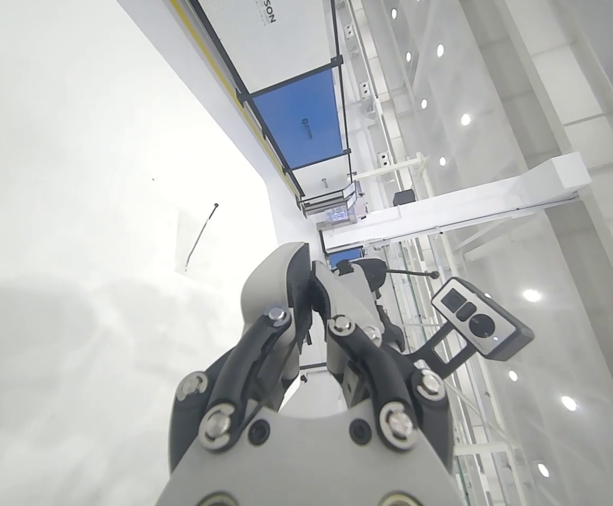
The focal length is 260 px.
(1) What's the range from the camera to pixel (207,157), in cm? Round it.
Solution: 43 cm or so.
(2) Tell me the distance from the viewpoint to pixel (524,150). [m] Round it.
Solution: I'd say 3.34 m.
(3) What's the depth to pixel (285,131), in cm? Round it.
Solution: Close to 267 cm.
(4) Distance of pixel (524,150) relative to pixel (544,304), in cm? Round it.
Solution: Just about 221 cm.
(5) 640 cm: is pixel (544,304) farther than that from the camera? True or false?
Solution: False
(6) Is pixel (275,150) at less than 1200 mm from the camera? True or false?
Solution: False
